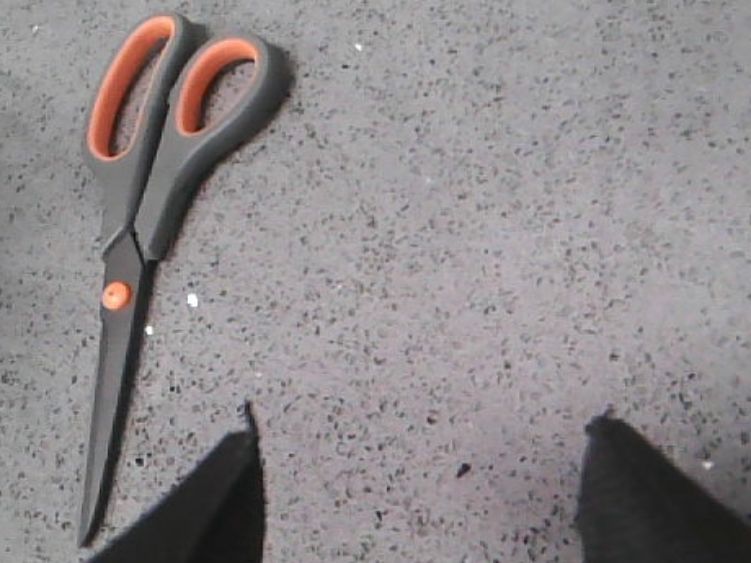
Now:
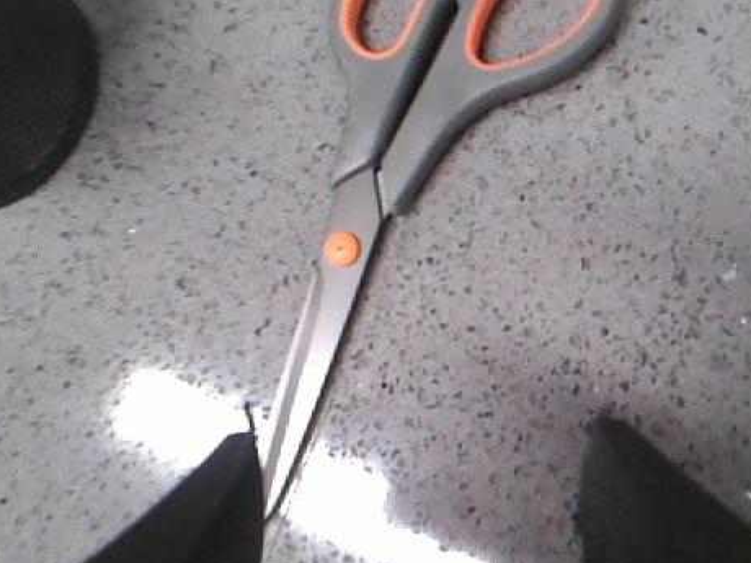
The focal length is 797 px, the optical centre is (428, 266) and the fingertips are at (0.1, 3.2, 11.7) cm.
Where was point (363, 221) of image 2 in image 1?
[128, 270]
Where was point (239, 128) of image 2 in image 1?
[35, 250]
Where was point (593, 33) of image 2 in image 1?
[261, 87]
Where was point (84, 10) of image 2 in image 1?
out of view
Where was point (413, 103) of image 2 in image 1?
[150, 177]
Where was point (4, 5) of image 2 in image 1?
out of view
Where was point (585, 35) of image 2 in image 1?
[256, 90]
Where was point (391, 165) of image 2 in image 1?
[142, 225]
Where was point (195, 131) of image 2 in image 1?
[3, 265]
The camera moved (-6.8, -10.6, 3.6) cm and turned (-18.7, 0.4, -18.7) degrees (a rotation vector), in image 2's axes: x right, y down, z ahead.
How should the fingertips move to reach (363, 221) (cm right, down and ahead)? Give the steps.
In image 1: (128, 270)
Lens distortion: small
With the camera's turn undone = (128, 270) rotated by (18.7, -0.4, 18.7) degrees = (159, -103)
Shift in y = -103 − 221 = -324 px
Pixels from centre = -103 − 266 = -369 px
Depth = (focal length × move down − pixels from centre × move ahead) ÷ shift = (797 × (-10.6) − (-369) × 3.6) ÷ (-324) = (-8448.2 − (-1328.4)) ÷ (-324) = -7119.8 ÷ (-324) = 22.0 cm
Right of the camera = (x − centre x) × depth ÷ focal length = (363 − 428) × 22.0 ÷ 797 = -1.8 cm
Down from the camera = (y − centre y) × depth ÷ focal length = (221 − 266) × 22.0 ÷ 797 = -1.2 cm
From the fingertips = (right, down, depth) − fingertips = (-1.8, -1.2, 22.0) − (0.1, 3.2, 11.7) = (-1.9, -4.4, 10.3) cm
Between the fingers? no
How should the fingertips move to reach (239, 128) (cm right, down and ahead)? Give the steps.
In image 1: (35, 250)
Lens distortion: small
With the camera's turn undone = (35, 250) rotated by (18.7, -0.4, 18.7) degrees = (65, -161)
Shift in y = -161 − 128 = -289 px
Pixels from centre = -161 − 266 = -427 px
Depth = (focal length × move down − pixels from centre × move ahead) ÷ shift = (797 × (-10.6) − (-427) × 3.6) ÷ (-289) = (-8448.2 − (-1537.2)) ÷ (-289) = -6911 ÷ (-289) = 23.9 cm
Right of the camera = (x − centre x) × depth ÷ focal length = (239 − 428) × 23.9 ÷ 797 = -5.7 cm
Down from the camera = (y − centre y) × depth ÷ focal length = (128 − 266) × 23.9 ÷ 797 = -4.1 cm
From the fingertips = (right, down, depth) − fingertips = (-5.7, -4.1, 23.9) − (0.1, 3.2, 11.7) = (-5.8, -7.3, 12.2) cm
Between the fingers? no
